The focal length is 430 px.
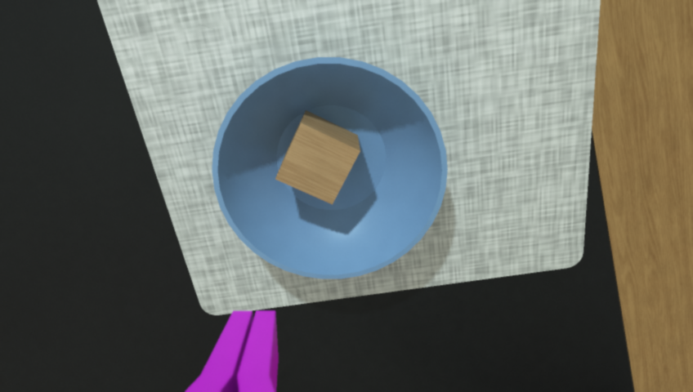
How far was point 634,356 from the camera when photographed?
1156 mm

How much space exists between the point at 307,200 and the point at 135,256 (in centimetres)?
12.6

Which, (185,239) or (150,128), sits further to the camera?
(185,239)

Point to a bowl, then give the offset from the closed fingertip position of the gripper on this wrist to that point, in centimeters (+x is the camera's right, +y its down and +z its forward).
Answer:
(373,190), offset (4.3, -4.4, 14.5)

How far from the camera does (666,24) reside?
0.840m

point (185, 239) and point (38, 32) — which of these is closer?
point (38, 32)

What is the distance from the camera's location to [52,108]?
0.826ft

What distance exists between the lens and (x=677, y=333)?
1.129 metres

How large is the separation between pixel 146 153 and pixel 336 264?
0.440 ft

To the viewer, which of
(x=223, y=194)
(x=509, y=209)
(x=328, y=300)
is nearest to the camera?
(x=223, y=194)

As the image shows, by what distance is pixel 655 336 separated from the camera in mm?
1131

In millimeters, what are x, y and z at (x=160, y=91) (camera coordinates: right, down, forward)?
(-108, -60, 249)

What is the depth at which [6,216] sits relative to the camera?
27.8 centimetres

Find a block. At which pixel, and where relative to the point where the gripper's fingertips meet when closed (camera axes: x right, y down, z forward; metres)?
(319, 158), offset (0.012, -0.060, 0.101)

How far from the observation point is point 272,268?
295mm

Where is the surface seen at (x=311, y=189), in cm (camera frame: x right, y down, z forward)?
(-1.9, -0.3, 23.2)

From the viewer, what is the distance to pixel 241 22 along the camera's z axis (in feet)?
0.772

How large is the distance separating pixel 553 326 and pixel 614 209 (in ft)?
2.685

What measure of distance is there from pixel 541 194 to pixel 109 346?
32.4cm
